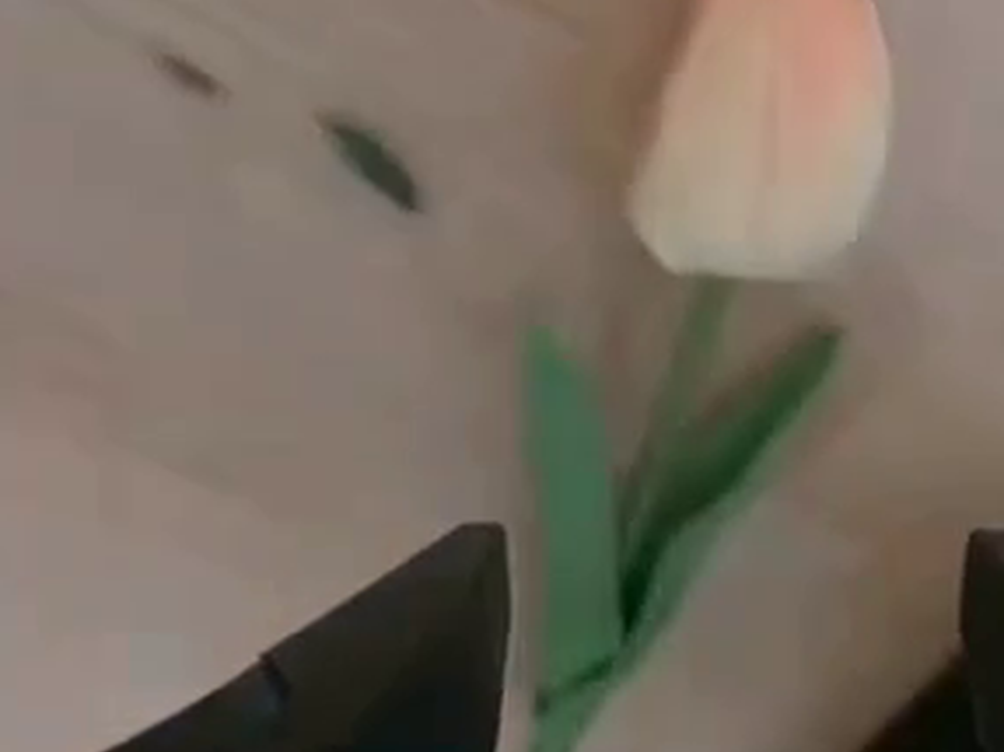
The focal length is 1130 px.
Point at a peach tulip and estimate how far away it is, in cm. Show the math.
Location: (785, 176)
Opposite edges: (666, 80), (883, 150)
Span in pixels = √((883 - 666)² + (150 - 80)²) = 228 px
Actual span ≈ 3.4 cm
Distance = focal length × actual span / span in pixels = 1130 × 3.4 / 228 = 16.9 cm
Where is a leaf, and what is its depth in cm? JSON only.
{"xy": [568, 442], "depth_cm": 19.9}
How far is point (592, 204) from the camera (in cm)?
17.5
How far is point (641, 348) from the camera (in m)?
0.192
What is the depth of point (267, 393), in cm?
18.1
